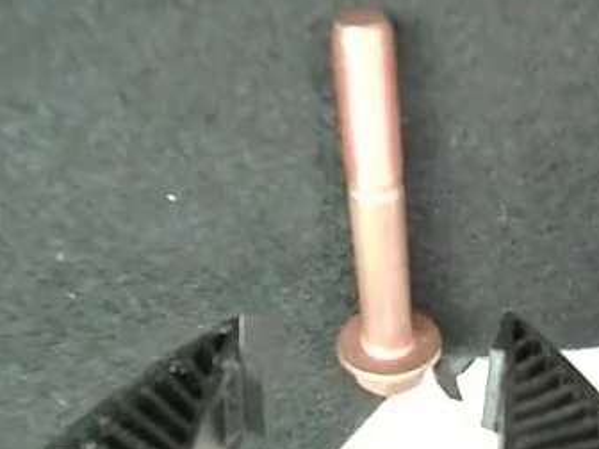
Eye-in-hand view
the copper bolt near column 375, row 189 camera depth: 14.2 cm
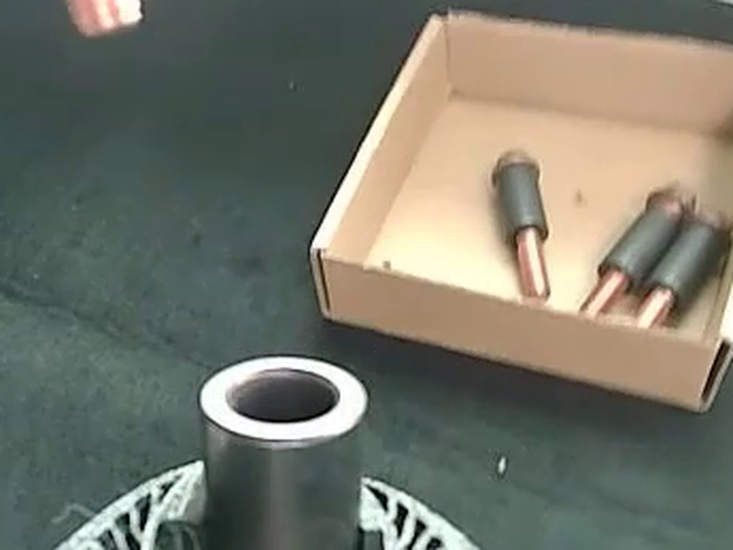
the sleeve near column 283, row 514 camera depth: 11.2 cm
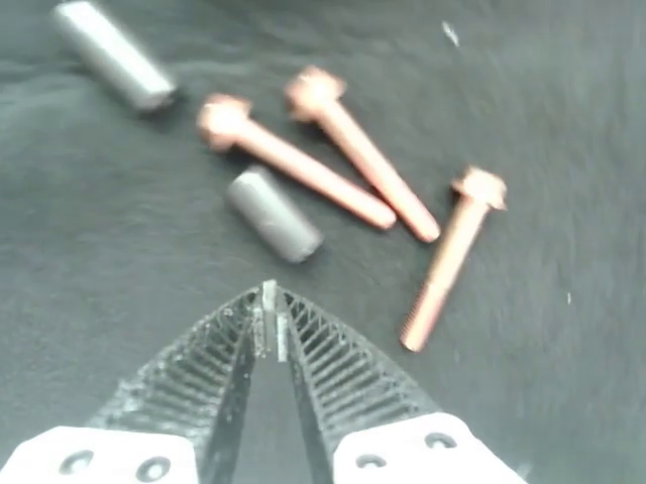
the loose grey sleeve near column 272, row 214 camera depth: 15.5 cm
